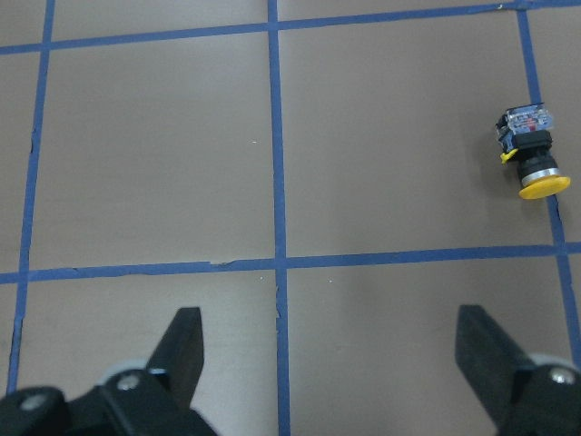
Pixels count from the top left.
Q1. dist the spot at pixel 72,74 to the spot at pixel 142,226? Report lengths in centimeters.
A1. 18.2 cm.

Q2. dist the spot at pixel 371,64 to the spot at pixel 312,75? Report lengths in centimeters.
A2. 5.8 cm.

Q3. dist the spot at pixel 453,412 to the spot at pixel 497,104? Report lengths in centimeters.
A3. 27.4 cm.

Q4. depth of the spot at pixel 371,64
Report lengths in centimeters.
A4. 41.0 cm.

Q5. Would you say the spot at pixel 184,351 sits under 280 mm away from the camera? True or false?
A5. True.

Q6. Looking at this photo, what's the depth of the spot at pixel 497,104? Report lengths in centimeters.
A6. 39.4 cm.

